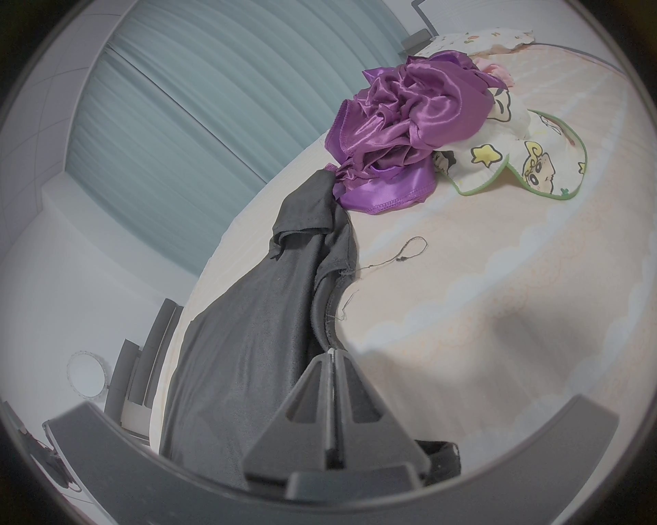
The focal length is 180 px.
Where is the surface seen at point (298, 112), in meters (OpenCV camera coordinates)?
(-0.223, -1.120, 1.073)

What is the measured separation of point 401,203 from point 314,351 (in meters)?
0.14

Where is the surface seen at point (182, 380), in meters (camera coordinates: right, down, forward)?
(-0.303, 0.244, 0.259)

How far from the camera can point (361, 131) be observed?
155mm

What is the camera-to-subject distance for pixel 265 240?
0.36 meters

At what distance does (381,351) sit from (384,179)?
0.15 m

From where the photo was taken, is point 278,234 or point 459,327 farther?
point 278,234

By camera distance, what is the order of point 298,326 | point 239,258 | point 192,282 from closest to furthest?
point 298,326 < point 239,258 < point 192,282

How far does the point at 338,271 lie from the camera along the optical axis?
0.14 meters

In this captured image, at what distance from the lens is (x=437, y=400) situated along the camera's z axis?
0.213ft

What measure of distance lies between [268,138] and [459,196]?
1511 mm

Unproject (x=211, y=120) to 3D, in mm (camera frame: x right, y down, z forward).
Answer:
(-903, -1105, 989)

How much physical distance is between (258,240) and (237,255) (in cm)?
11.4

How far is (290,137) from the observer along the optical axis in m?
1.19

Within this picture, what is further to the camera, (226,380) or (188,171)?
(188,171)

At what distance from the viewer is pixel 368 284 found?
0.14 m

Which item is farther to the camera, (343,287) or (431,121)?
(343,287)

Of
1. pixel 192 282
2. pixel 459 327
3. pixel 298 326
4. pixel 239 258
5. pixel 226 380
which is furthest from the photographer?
pixel 192 282

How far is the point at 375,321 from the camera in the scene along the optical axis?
0.11 meters

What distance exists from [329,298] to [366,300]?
3.0 centimetres

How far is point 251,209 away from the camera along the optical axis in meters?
0.85

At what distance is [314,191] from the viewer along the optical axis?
0.19 meters

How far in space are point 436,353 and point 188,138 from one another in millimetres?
1874
